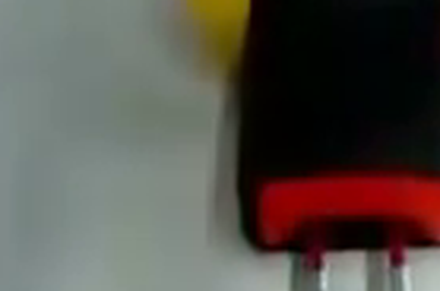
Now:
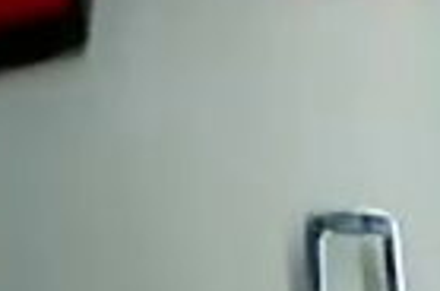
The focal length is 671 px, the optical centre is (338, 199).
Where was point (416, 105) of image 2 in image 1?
out of view
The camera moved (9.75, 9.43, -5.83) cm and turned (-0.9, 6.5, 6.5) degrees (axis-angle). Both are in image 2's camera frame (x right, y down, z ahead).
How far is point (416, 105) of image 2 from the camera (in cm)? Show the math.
Match in image 1: out of view, so can't triangulate
Depth ≈ 18.8 cm
